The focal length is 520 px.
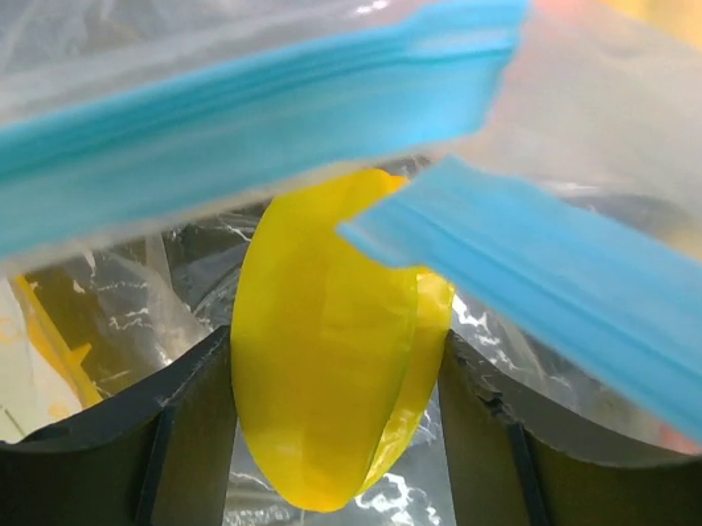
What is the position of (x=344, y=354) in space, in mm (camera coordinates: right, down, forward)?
(-1, 21, 115)

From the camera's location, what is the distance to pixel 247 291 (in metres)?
0.122

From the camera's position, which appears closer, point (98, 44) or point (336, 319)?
point (336, 319)

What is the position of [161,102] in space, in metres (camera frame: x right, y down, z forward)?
(-0.065, -0.055, 0.178)

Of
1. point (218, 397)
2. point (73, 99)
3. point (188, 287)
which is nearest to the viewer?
point (218, 397)

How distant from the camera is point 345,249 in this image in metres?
0.115

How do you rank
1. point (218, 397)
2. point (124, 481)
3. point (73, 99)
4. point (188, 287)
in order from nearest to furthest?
point (124, 481), point (218, 397), point (73, 99), point (188, 287)

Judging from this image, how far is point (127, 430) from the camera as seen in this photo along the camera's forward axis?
0.071 meters

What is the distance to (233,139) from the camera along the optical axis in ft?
0.605

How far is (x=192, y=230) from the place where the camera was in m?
0.215

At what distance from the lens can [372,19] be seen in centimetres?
19.3

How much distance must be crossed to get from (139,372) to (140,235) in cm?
6.0

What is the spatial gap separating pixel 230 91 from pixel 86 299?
0.334 ft

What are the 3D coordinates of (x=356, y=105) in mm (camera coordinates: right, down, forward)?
(2, -57, 188)

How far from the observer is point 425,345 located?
4.81 inches

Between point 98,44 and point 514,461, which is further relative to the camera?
point 98,44

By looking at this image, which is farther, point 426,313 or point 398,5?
point 398,5

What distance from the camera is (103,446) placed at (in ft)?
0.207

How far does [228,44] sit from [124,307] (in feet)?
0.367

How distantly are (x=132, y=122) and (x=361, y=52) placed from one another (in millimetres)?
84

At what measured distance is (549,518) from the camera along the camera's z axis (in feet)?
0.218

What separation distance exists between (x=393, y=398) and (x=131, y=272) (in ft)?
0.456

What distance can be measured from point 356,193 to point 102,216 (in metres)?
0.114
